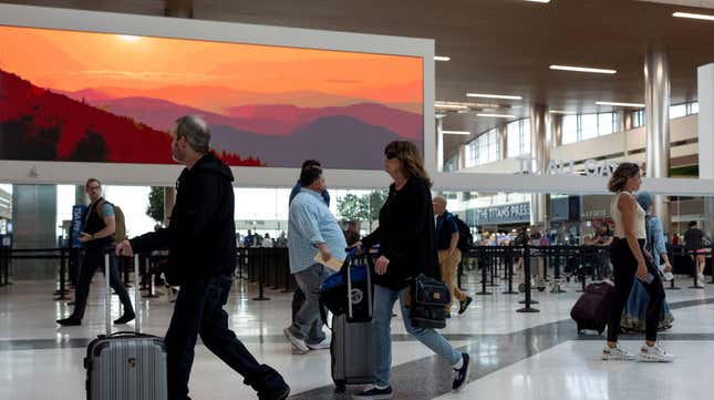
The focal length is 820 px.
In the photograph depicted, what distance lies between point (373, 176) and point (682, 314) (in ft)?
20.2

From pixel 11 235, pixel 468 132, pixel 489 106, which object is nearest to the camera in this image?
pixel 11 235

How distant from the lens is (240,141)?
14516 mm

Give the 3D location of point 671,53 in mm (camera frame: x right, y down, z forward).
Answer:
(9216, -4284, 24156)

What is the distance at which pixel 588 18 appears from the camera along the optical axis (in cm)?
2030

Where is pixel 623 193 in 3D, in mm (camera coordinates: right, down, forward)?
(2006, -50, 6195)

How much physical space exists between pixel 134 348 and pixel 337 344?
166 cm

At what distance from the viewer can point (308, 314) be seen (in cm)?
656

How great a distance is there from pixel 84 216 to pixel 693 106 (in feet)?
104

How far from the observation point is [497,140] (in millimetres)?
47125

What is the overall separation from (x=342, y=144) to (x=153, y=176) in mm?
3396

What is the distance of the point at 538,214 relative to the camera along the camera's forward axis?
23641 mm

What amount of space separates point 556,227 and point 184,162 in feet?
62.9

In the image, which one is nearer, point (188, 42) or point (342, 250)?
point (342, 250)

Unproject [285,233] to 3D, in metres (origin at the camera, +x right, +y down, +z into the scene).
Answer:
(-1.44, 0.66, 16.50)

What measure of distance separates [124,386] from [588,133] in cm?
3912

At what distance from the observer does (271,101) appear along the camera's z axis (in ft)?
48.2

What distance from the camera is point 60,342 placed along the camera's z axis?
7629 millimetres

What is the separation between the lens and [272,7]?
63.6 ft

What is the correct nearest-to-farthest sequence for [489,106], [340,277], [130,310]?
[340,277], [130,310], [489,106]

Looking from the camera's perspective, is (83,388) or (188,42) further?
(188,42)

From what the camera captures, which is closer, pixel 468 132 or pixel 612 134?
pixel 612 134

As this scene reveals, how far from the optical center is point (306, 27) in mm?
21125
